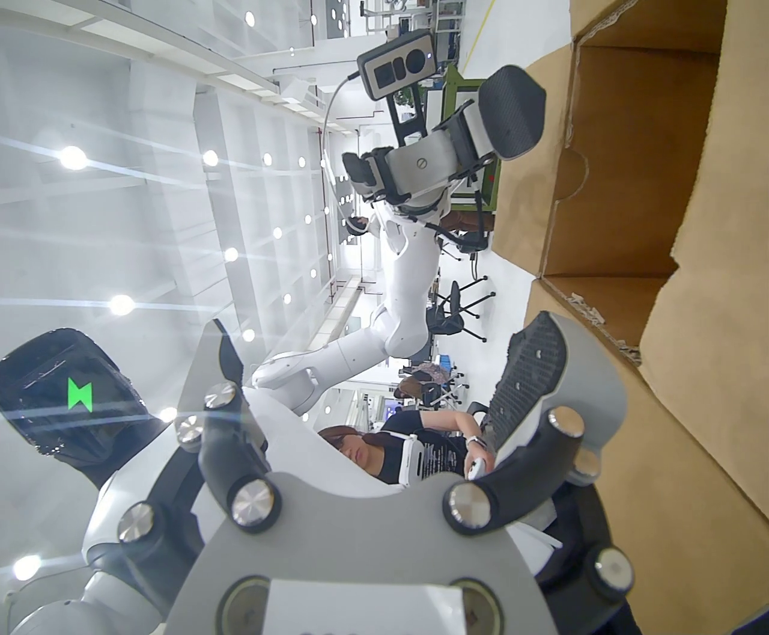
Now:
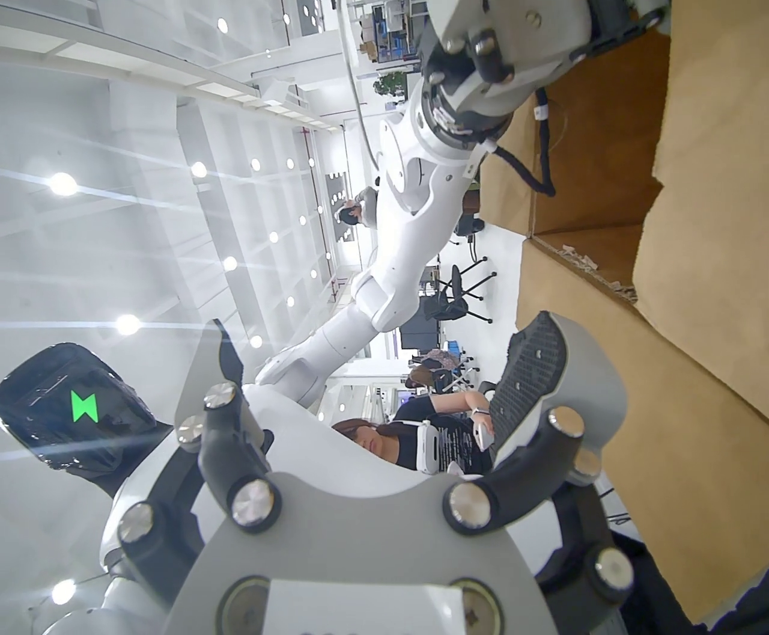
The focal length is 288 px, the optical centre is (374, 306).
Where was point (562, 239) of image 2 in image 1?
[572, 285]
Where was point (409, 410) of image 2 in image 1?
[397, 422]
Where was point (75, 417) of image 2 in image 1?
[70, 405]
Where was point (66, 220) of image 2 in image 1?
[72, 195]
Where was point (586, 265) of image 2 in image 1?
[593, 317]
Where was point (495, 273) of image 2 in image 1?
[494, 293]
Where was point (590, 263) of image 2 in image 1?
[597, 316]
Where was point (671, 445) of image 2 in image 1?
[659, 504]
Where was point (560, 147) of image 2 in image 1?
[577, 193]
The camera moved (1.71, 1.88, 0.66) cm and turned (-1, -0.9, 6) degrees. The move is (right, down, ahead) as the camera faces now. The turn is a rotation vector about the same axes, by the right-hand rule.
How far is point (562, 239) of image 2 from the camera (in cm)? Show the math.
Match in image 1: (572, 285)
Lens distortion: too large to triangulate
Depth by eye ≈ 27.7 cm
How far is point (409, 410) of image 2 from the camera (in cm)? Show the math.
Match in image 1: (397, 422)
Lens distortion: small
Without the rotation = (397, 422) rotated by (1, 0.9, -6) degrees = (413, 413)
Shift in x = 413 - 409 = 4 px, too small to triangulate
Depth by eye ≈ 123.2 cm
